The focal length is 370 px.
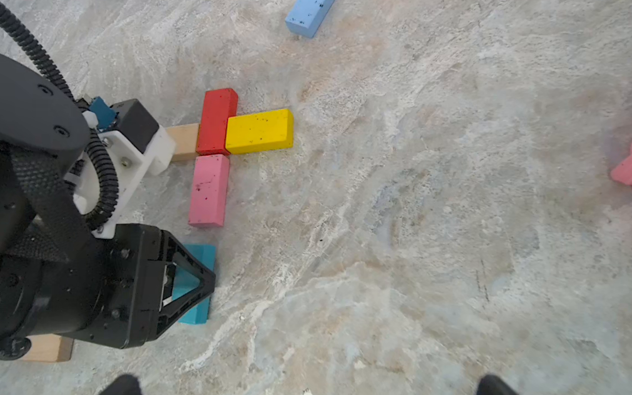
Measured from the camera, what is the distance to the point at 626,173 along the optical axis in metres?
0.24

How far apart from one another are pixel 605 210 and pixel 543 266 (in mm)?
54

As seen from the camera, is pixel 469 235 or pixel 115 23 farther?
pixel 115 23

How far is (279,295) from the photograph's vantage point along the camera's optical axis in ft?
0.99

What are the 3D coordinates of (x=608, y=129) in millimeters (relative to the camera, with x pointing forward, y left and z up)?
(265, -207, 45)

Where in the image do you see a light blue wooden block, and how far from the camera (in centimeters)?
(314, 3), 35.8 centimeters

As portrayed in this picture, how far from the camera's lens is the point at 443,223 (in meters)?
0.28

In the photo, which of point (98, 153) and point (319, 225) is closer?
point (98, 153)

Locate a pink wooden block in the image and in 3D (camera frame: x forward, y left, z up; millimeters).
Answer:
[209, 190], at (333, 96, 6)

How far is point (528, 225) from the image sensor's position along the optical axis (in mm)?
264

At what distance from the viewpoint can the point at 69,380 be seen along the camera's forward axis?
0.34 meters

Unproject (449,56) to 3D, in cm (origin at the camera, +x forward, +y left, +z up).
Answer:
(31.7, -11.4, 11.3)

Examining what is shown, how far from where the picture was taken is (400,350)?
10.47 inches

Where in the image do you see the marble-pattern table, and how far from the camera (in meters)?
[436,254], 0.276 meters

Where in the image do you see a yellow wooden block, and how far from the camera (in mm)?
(260, 131), 335 mm

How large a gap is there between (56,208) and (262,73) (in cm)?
24.8

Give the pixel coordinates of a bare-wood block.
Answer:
(182, 142)

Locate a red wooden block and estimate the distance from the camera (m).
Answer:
(217,120), 0.354 m

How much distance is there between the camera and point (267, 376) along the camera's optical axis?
0.945ft

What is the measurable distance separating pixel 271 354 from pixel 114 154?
0.18 metres

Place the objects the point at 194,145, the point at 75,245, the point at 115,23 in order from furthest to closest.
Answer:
the point at 115,23 → the point at 194,145 → the point at 75,245

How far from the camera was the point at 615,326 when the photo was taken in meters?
0.23

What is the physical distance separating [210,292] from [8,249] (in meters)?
0.15
